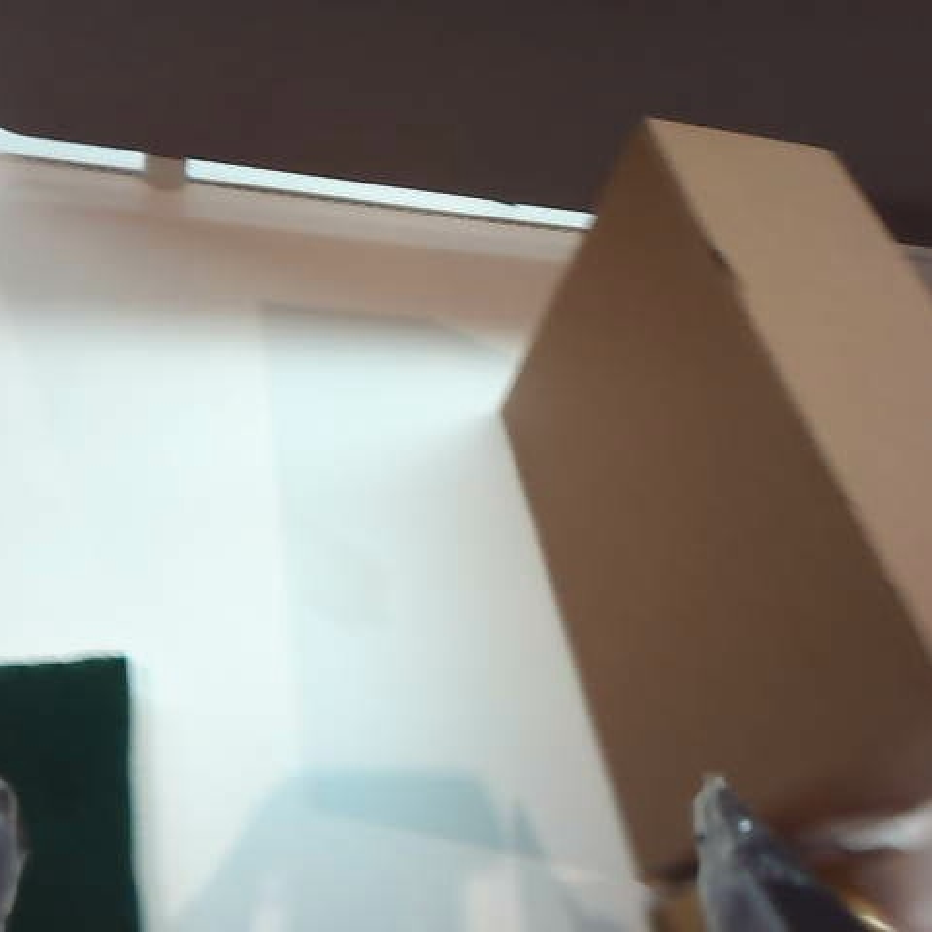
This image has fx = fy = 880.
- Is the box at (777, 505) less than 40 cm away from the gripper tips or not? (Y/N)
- Y
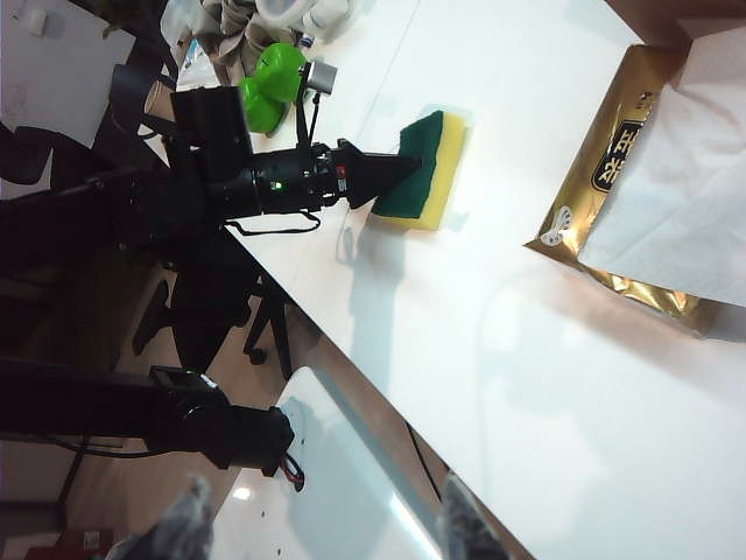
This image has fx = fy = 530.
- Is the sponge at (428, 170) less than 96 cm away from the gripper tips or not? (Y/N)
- Y
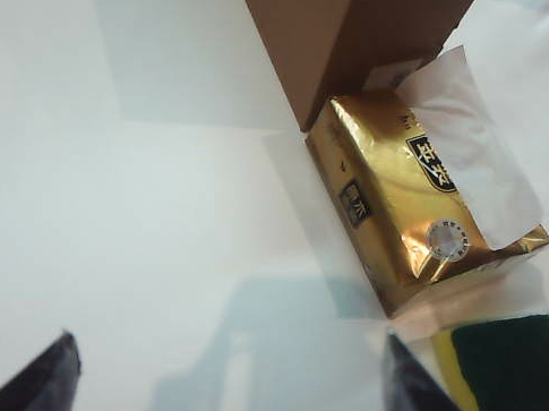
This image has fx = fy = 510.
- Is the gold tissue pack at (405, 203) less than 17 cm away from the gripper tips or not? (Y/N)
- N
